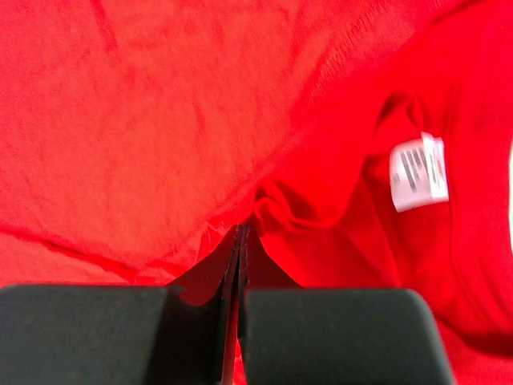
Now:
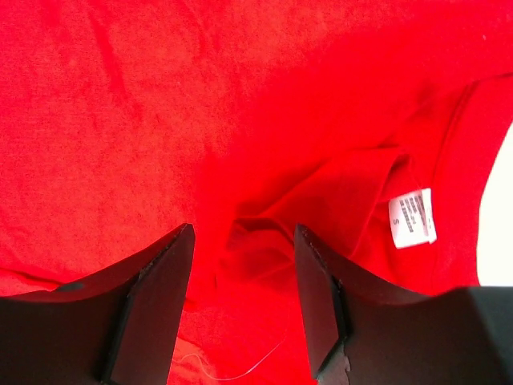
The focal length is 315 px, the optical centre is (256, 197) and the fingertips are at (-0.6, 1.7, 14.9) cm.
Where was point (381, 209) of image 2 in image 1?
[380, 165]
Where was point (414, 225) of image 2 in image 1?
[418, 182]
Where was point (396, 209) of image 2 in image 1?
[396, 164]
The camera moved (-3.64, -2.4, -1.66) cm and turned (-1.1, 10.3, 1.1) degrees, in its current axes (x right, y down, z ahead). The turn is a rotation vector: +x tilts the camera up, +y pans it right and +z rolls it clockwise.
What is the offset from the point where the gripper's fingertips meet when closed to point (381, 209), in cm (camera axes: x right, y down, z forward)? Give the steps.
Same point in image 1: (380, 165)
Lens distortion: small
With the camera's turn undone = (380, 165) rotated by (1.1, -10.3, -1.1) degrees = (318, 159)
Shift in x = 318 - 381 = -63 px
Pixels from centre = 318 - 256 = 62 px
Depth = (focal length * move right - pixels from centre * move ahead) / shift = (315 * (-3.64) - 62 * (-1.66)) / (-63) = (-1146.6 - (-102.92)) / (-63) = -1043.68 / (-63) = 16.6 cm
Right of the camera = (x - centre x) * depth / focal length = (381 - 256) * 16.6 / 315 = 6.6 cm
Down from the camera = (y - centre y) * depth / focal length = (209 - 197) * 16.6 / 315 = 0.6 cm
Offset = (right, down, depth) - fingertips = (6.6, 0.6, 16.6) - (-0.6, 1.7, 14.9) = (7.2, -1.1, 1.7) cm
Between the fingers? no
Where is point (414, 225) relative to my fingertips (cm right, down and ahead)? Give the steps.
Same point in image 1: (418, 182)
Lens distortion: small
With the camera's turn undone = (418, 182) rotated by (1.1, -10.3, -1.1) degrees = (352, 175)
Shift in x = 352 - 414 = -62 px
Pixels from centre = 352 - 256 = 96 px
Depth = (focal length * move right - pixels from centre * move ahead) / shift = (315 * (-3.64) - 96 * (-1.66)) / (-62) = (-1146.6 - (-159.36)) / (-62) = -987.24 / (-62) = 15.9 cm
Right of the camera = (x - centre x) * depth / focal length = (414 - 256) * 15.9 / 315 = 8.0 cm
Down from the camera = (y - centre y) * depth / focal length = (225 - 197) * 15.9 / 315 = 1.4 cm
Offset = (right, down, depth) - fingertips = (8.0, 1.4, 15.9) - (-0.6, 1.7, 14.9) = (8.6, -0.3, 1.0) cm
Between the fingers? no
